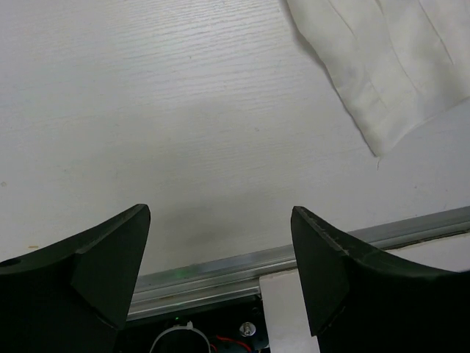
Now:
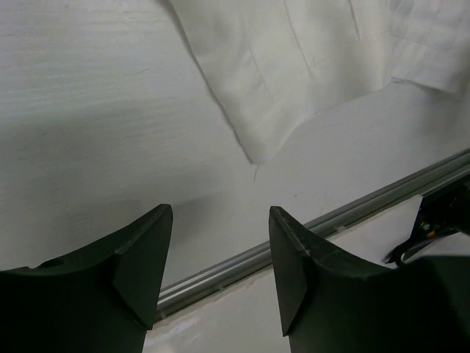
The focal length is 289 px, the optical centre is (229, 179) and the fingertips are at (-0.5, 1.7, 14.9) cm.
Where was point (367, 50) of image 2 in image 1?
[460, 70]
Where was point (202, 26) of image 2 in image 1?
[339, 70]
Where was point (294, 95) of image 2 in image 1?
[405, 106]
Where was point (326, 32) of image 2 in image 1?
[428, 64]
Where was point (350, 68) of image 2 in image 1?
[449, 84]
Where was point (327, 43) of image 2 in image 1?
[429, 70]
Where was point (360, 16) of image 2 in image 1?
[451, 50]
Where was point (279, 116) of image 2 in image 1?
[394, 121]
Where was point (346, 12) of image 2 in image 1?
[440, 49]
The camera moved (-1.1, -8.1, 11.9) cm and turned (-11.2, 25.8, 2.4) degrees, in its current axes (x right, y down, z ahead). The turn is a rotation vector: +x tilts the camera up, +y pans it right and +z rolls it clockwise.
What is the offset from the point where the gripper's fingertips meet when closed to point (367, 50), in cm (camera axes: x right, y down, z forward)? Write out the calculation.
In image 1: (460, 70)
Lens distortion: small
Corrected for the turn = (460, 70) rotated by (11.2, -25.8, -2.4) degrees = (300, 24)
Disparity in x = 300 - 367 = -67 px
Pixels from centre = 300 - 229 = 71 px
Depth = (focal length × move right - pixels from centre × move ahead) / disparity = (289 × (-1.1) - 71 × 11.9) / (-67) = (-317.9 - 844.9) / (-67) = -1162.8 / (-67) = 17.4 cm
Right of the camera ≈ 8.4 cm
Down from the camera ≈ -7.8 cm
From the fingertips = (right, down, depth) - fingertips = (8.4, -7.8, 17.4) - (-0.5, 1.7, 14.9) = (8.9, -9.5, 2.5) cm
Would the fingertips close on that exact spot? no
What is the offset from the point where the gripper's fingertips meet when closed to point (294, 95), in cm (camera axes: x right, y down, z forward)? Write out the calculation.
In image 1: (405, 106)
Lens distortion: small
Corrected for the turn = (405, 106) rotated by (11.2, -25.8, -2.4) degrees = (259, 53)
Disparity in y = 53 - 95 = -42 px
Pixels from centre = 53 - 179 = -126 px
Depth = (focal length × move down - pixels from centre × move ahead) / disparity = (289 × (-8.1) - (-126) × 11.9) / (-42) = (-2340.9 - (-1499.4)) / (-42) = -841.5 / (-42) = 20.0 cm
Right of the camera = (x - centre x) × depth / focal length = (294 - 229) × 20.0 / 289 = 4.5 cm
Down from the camera = (y - centre y) × depth / focal length = (95 - 179) × 20.0 / 289 = -5.8 cm
From the fingertips = (right, down, depth) - fingertips = (4.5, -5.8, 20.0) - (-0.5, 1.7, 14.9) = (5.0, -7.5, 5.1) cm
Would the fingertips close on that exact spot? no
